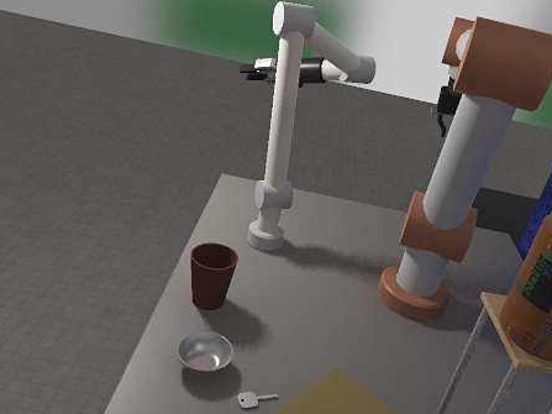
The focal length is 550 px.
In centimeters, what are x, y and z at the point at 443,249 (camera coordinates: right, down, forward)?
(28.8, 7.1, 92.1)

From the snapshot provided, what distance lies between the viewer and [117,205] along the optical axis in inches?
94.08

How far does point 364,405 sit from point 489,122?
0.416 metres

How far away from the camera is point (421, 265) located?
95.7 cm

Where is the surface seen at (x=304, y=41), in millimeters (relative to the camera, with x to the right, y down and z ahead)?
(53, -302, 999)

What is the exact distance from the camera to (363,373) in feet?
2.742

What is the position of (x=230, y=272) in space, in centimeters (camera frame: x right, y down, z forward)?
(-7.1, 10.4, 87.4)

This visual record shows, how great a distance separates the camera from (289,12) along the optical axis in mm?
940

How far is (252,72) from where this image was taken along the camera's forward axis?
1222 mm

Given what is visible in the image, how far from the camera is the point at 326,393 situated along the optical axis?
657mm

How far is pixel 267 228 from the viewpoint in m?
1.081

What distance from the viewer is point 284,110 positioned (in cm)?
99.9

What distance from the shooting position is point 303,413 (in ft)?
2.049
